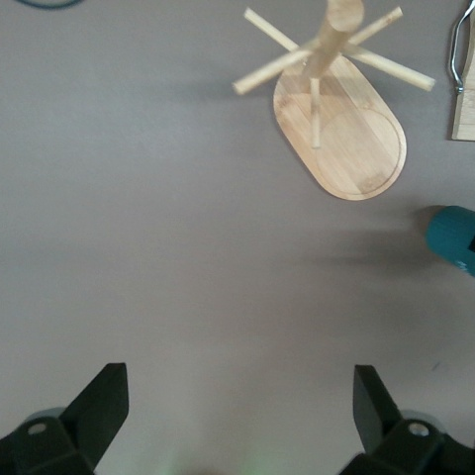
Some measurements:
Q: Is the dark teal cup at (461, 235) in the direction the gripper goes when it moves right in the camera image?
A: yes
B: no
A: A: yes
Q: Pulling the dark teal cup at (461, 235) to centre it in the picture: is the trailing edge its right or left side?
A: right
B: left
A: A: right
